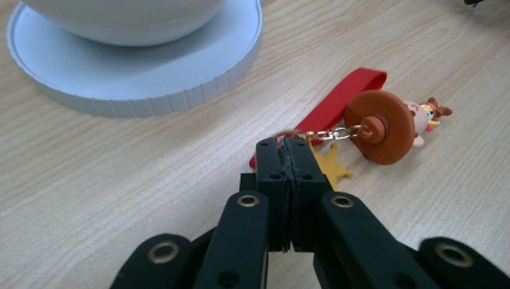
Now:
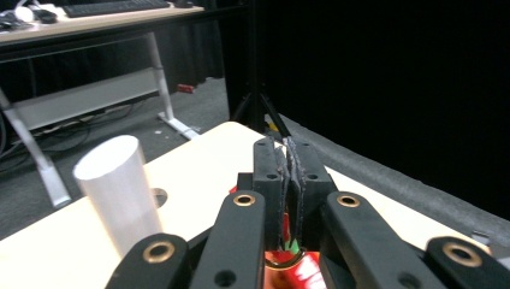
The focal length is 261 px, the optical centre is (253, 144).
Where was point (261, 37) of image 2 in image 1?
out of view
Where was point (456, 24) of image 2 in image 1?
out of view
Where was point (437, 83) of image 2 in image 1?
out of view
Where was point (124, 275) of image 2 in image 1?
on the gripper
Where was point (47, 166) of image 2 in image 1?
out of view
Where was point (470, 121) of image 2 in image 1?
out of view
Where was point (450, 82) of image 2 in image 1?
out of view
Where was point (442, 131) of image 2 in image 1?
out of view
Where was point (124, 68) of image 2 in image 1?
out of view
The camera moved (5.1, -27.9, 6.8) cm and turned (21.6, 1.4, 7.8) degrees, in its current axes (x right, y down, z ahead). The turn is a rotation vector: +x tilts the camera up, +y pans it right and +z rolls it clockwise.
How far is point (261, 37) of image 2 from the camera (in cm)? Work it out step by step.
In image 1: out of view, so can't triangulate
Depth ≈ 114.6 cm
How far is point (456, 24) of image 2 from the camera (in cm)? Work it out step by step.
In image 1: out of view, so can't triangulate
Depth ≈ 65.4 cm
